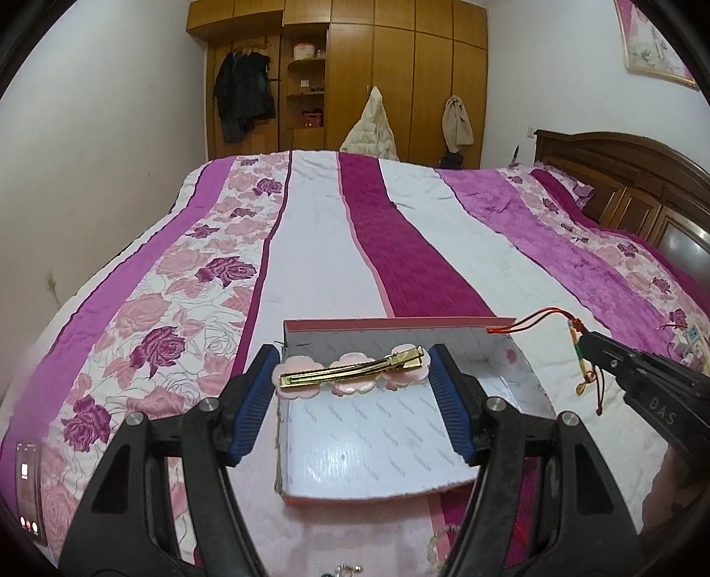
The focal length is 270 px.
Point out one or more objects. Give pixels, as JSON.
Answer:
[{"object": "wooden headboard", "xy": [630, 178]}, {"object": "bead bracelet", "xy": [444, 539]}, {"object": "phone", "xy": [29, 497]}]

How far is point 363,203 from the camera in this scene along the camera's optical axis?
2.976 feet

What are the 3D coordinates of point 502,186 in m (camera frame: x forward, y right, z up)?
(1.105, 0.728, 0.463)

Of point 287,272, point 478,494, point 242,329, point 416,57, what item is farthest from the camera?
point 416,57

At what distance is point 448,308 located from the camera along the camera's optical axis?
42.9 cm

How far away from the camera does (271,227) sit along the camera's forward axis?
67.6cm

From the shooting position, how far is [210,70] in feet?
6.76

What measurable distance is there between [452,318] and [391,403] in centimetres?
11.5

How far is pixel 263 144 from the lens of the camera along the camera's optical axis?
8.532 ft

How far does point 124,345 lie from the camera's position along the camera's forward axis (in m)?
0.29

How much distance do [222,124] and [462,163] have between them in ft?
8.33

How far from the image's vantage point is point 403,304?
43.4cm

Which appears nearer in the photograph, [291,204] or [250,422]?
[250,422]

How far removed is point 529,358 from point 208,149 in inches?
133.09

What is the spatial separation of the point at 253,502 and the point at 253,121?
3143 millimetres

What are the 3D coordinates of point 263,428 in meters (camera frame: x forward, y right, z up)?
(0.240, -0.089, -0.149)

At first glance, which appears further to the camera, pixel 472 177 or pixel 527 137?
pixel 527 137

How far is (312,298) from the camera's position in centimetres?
43.3
